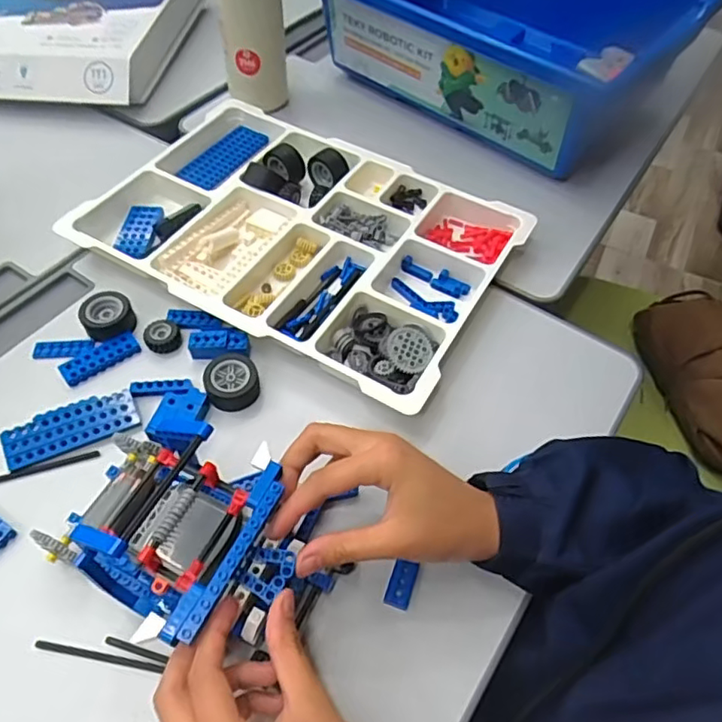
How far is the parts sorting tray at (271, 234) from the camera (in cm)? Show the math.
Opposite edges: (81, 204), (438, 385)
Actual span ≈ 39.2 cm
Span in the image = √((438 - 81)² + (385 - 204)²) = 400 px
Focal length ≈ 580 px
Depth = focal length × actual span / span in the image = 580 × 39.2 / 400 = 56.8 cm
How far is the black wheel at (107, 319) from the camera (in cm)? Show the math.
Opposite edges: (80, 323), (132, 306)
Actual span ≈ 4.7 cm
Span in the image = √((132 - 80)² + (323 - 306)²) = 55 px
Depth = focal length × actual span / span in the image = 580 × 4.7 / 55 = 49.6 cm
